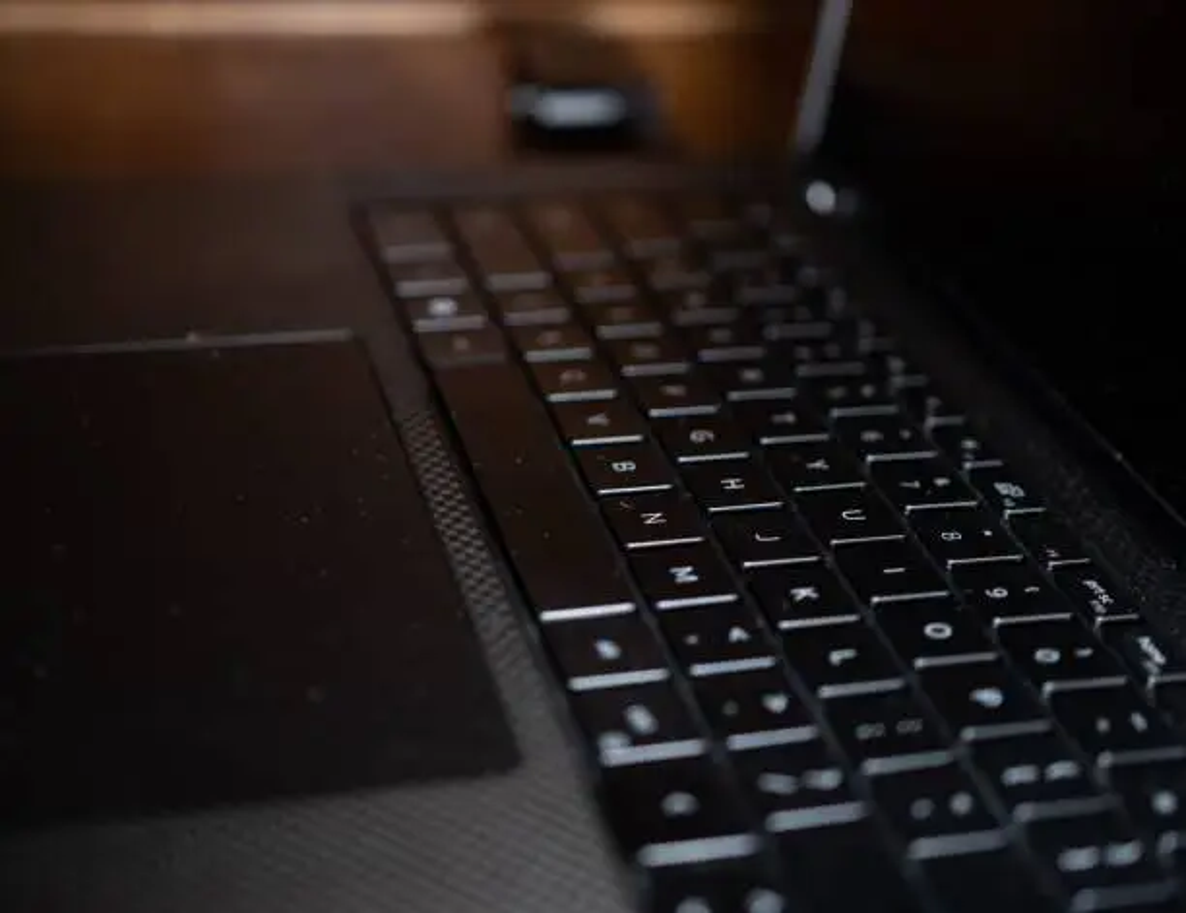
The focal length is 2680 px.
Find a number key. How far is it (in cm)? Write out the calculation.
Pixel: (1008, 594)
Edge pixels: (952, 576), (1070, 611)
Size in the image = √((1070 - 952)² + (611 - 576)²) = 123 px
Real size ≈ 1.6 cm
Depth = focal length · real size / size in the image = 2680 · 1.6 / 123 = 34.9 cm
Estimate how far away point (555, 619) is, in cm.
33.4
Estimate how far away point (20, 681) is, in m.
0.32
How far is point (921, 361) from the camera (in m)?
0.40
